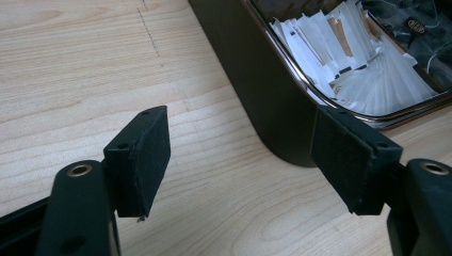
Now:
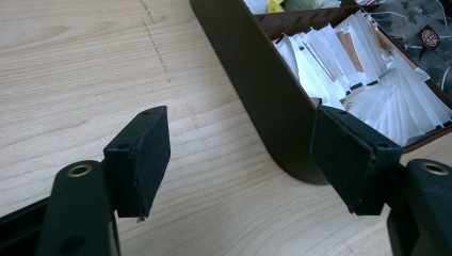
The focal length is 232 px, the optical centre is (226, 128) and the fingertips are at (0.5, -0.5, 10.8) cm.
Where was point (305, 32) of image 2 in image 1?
[297, 18]
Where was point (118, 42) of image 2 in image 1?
[112, 27]
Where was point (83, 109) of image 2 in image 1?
[76, 90]
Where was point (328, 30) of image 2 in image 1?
[320, 16]
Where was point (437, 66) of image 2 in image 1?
[425, 53]
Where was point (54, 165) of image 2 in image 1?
[47, 143]
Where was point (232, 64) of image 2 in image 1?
[224, 50]
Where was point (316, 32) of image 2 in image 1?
[307, 18]
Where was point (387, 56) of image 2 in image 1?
[376, 41]
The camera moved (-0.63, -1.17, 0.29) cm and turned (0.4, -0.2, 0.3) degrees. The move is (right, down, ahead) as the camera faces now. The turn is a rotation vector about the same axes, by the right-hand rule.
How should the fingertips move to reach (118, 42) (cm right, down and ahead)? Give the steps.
In image 1: (112, 27)
Lens distortion: small
With the camera's turn undone = (112, 27) rotated by (-0.4, 0.2, -0.3) degrees = (113, 30)
Shift in y = 30 − 42 = -12 px
Pixels from centre = 30 − 128 = -98 px
Depth = (focal length × move down − pixels from centre × move ahead) ÷ shift = (232 × (-1.17) − (-98) × 0.29) ÷ (-12) = (-271.44 − (-28.42)) ÷ (-12) = -243.02 ÷ (-12) = 20.3 cm
Right of the camera = (x − centre x) × depth ÷ focal length = (118 − 226) × 20.3 ÷ 232 = -9.5 cm
Down from the camera = (y − centre y) × depth ÷ focal length = (42 − 128) × 20.3 ÷ 232 = -7.5 cm
Offset = (right, down, depth) − fingertips = (-9.5, -7.5, 20.3) − (0.5, -0.5, 10.8) = (-10.0, -7.0, 9.5) cm
Between the fingers? no
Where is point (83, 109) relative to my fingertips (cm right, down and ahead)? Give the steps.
In image 1: (76, 90)
Lens distortion: small
With the camera's turn undone = (76, 90) rotated by (-0.4, 0.2, -0.3) degrees = (77, 93)
Shift in y = 93 − 109 = -16 px
Pixels from centre = 93 − 128 = -35 px
Depth = (focal length × move down − pixels from centre × move ahead) ÷ shift = (232 × (-1.17) − (-35) × 0.29) ÷ (-16) = (-271.44 − (-10.15)) ÷ (-16) = -261.29 ÷ (-16) = 16.3 cm
Right of the camera = (x − centre x) × depth ÷ focal length = (83 − 226) × 16.3 ÷ 232 = -10.0 cm
Down from the camera = (y − centre y) × depth ÷ focal length = (109 − 128) × 16.3 ÷ 232 = -1.3 cm
Offset = (right, down, depth) − fingertips = (-10.0, -1.3, 16.3) − (0.5, -0.5, 10.8) = (-10.5, -0.8, 5.5) cm
Between the fingers? no
